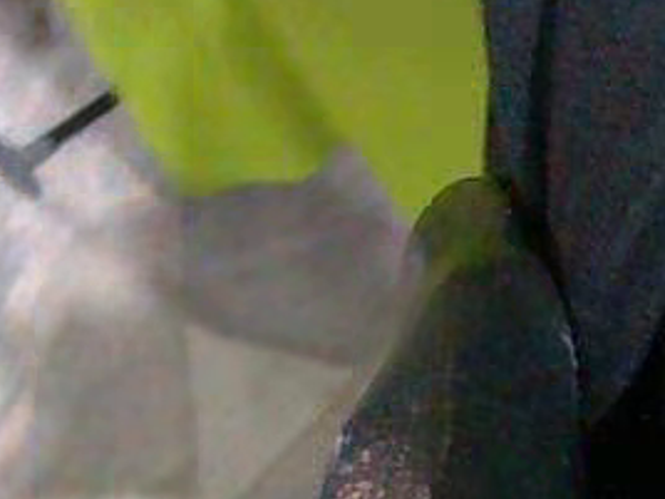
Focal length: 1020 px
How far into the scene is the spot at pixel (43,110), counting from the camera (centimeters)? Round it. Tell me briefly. It's about 101 cm away.
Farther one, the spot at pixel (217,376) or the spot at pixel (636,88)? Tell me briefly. The spot at pixel (217,376) is more distant.
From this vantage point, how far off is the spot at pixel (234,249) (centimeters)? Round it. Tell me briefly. Maybe 89 cm.
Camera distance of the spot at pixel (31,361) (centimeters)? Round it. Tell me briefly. Close to 91 cm.
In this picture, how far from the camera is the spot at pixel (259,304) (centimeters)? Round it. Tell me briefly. Its depth is about 86 cm.
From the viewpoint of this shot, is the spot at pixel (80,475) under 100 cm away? Yes
